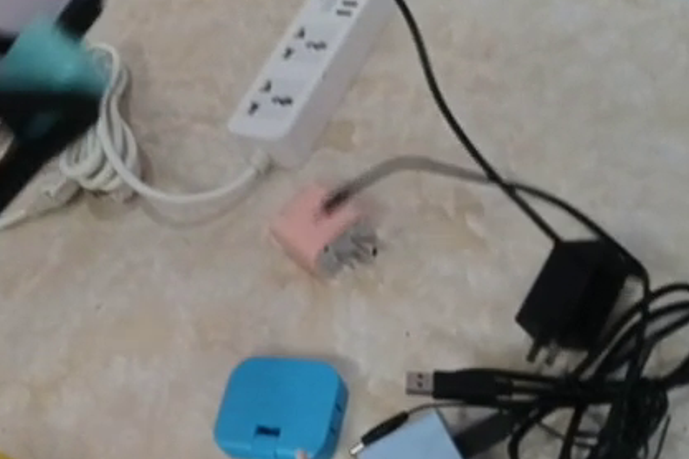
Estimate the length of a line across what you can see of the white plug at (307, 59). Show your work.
Actual size ≈ 5.6 cm
Edges: (279, 42), (349, 84)
Size in pixels = √((349 − 279)² + (84 − 42)²) = 82 px
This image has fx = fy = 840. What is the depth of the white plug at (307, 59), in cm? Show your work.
Distance = focal length × actual size ÷ size in pixels = 840 × 5.6 ÷ 82 = 57.4 cm
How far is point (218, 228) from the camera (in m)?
0.540
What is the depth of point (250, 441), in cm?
43.1
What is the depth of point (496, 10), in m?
0.534
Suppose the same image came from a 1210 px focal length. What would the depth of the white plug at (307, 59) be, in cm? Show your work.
Distance = focal length × actual size ÷ size in pixels = 1210 × 5.6 ÷ 82 = 82.6 cm
